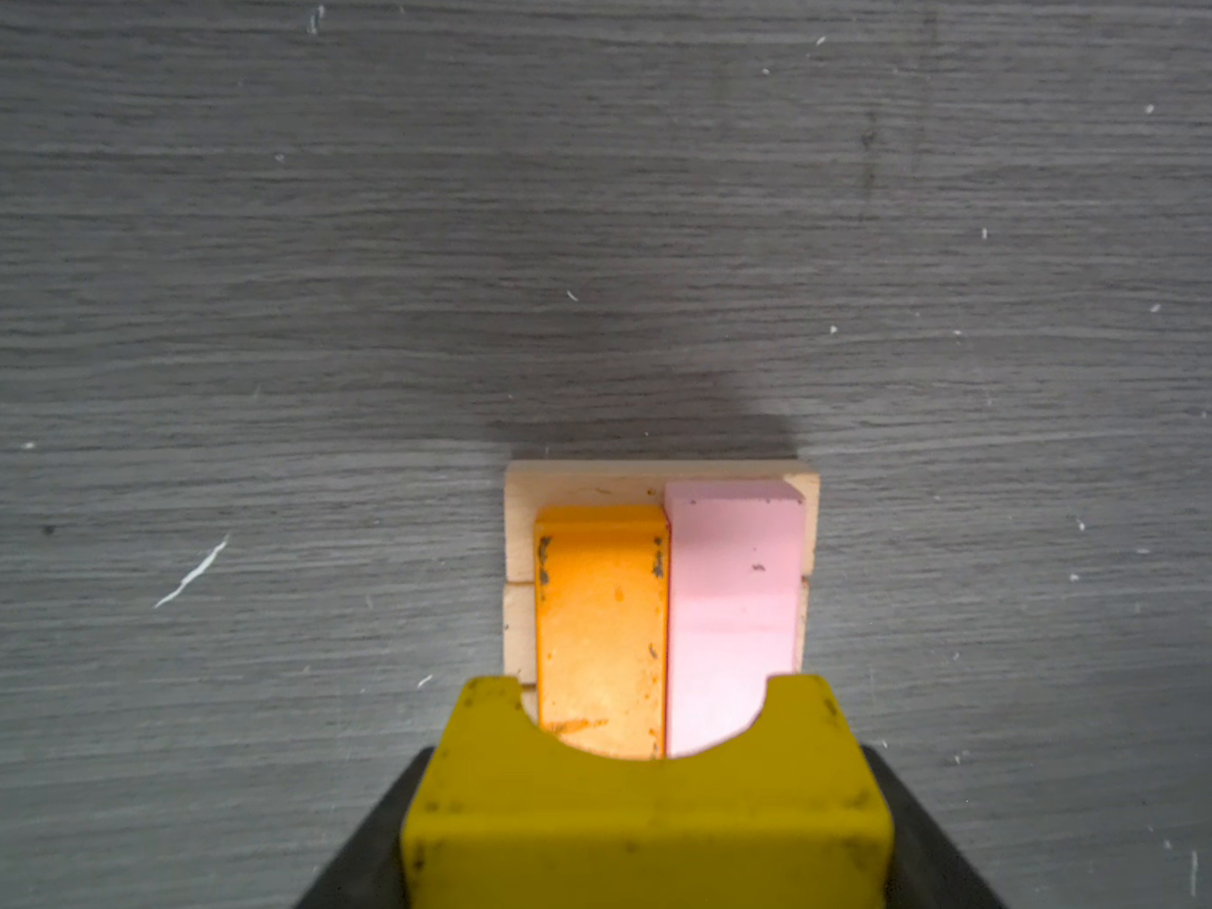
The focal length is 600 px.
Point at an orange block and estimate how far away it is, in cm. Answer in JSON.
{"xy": [598, 546], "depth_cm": 12.6}
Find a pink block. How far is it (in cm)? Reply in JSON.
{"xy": [736, 565], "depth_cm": 13.0}
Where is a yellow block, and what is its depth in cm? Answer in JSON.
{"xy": [598, 878], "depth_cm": 7.0}
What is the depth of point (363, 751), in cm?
16.1
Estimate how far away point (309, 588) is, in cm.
15.1
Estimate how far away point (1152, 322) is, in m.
0.16
